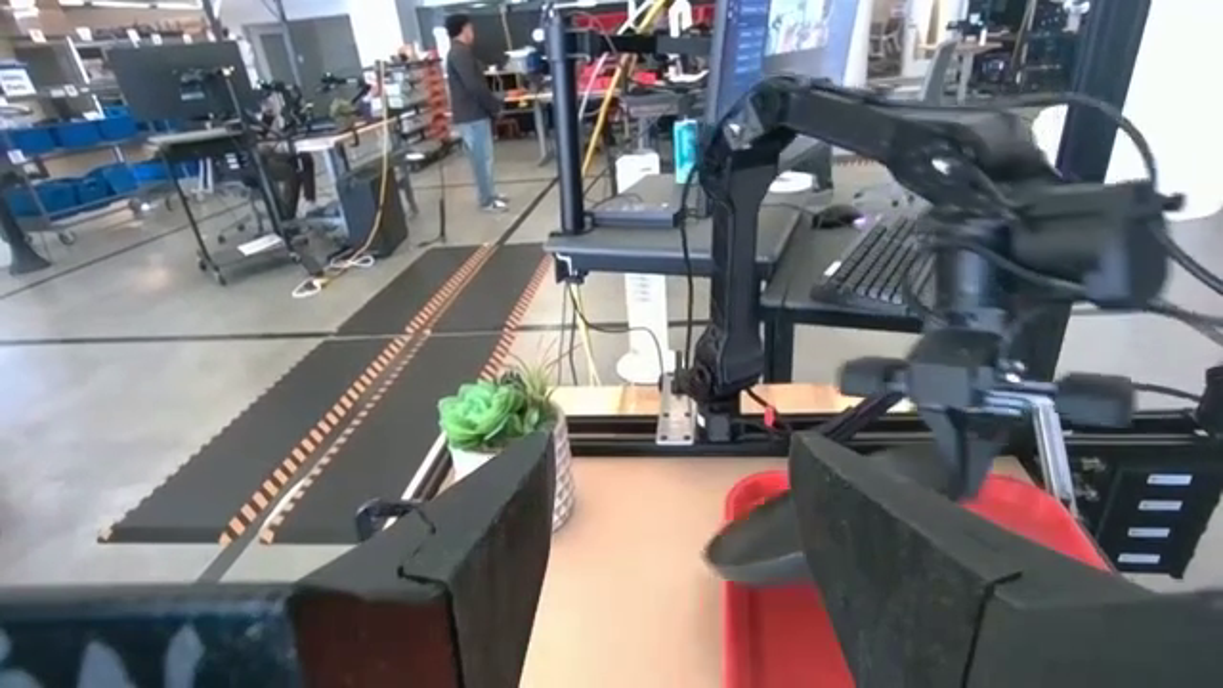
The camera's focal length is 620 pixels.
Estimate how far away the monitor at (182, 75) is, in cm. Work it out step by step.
Actual span ≈ 45.5 cm
Edges: (180, 44), (185, 118)
Span in pixels = sqrt((185 - 180)^2 + (118 - 44)^2) = 74 px
Distance = focal length * actual span / span in pixels = 620 * 45.5 / 74 = 381.2 cm
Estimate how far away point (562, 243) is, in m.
1.290
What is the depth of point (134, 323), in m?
3.892
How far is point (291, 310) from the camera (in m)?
3.851
